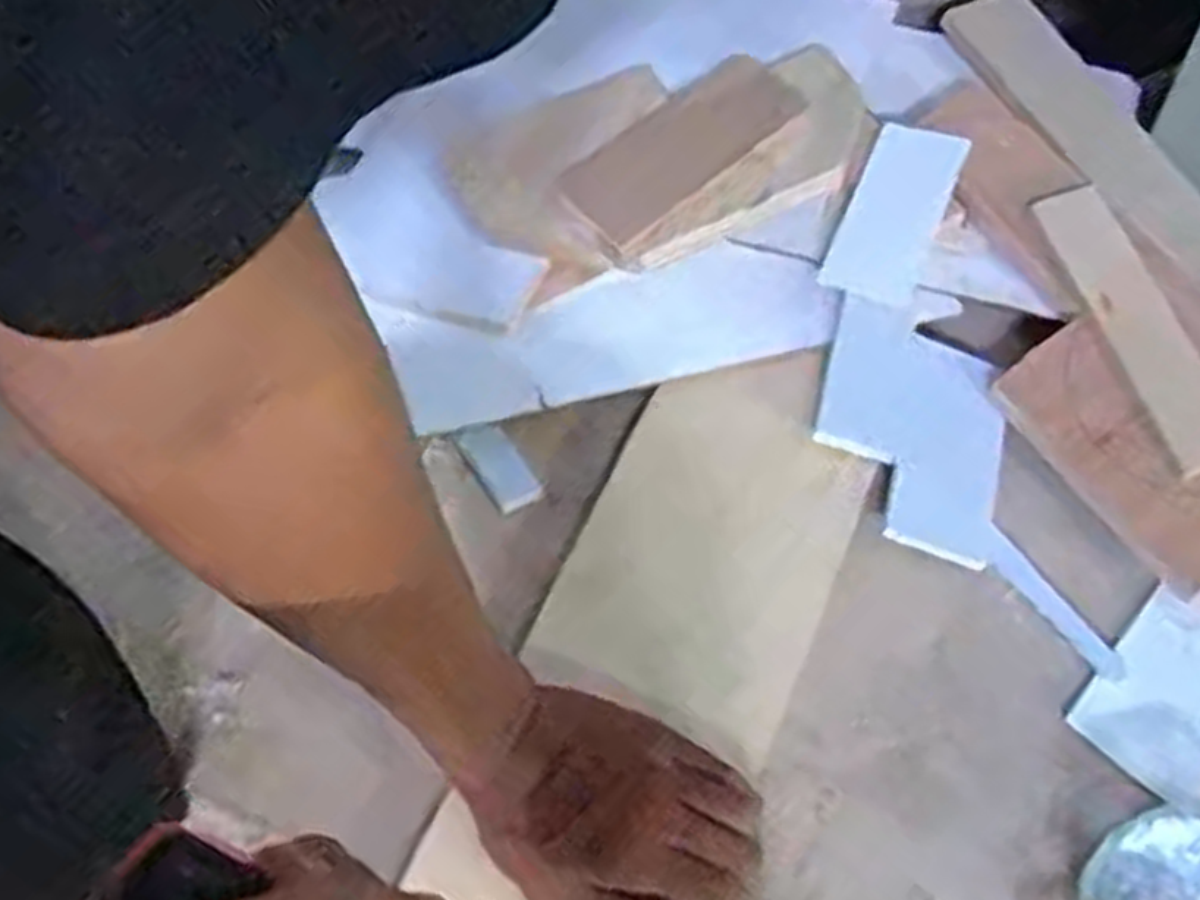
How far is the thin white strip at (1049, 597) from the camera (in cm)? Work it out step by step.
Endpoints: (985, 531), (1124, 676)
Physical size ≈ 10.4 cm
Size in pixels = √((1124 - 985)² + (676 - 531)²) = 201 px
Focal length ≈ 1120 px
Distance = focal length × physical size / size in pixels = 1120 × 10.4 / 201 = 58.0 cm
